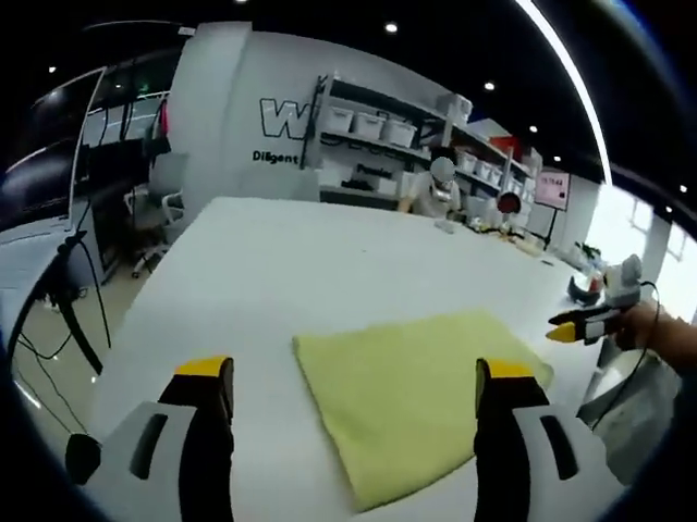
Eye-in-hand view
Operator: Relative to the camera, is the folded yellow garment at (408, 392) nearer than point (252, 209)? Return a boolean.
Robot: true
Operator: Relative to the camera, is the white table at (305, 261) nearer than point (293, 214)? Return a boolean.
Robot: true
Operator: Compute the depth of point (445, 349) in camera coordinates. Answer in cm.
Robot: 30.5 cm or so.
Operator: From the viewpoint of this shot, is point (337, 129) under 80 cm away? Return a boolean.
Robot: false
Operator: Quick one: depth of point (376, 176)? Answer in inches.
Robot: Roughly 103.2 in from the viewpoint.
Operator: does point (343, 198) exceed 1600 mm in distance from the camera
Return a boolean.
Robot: true
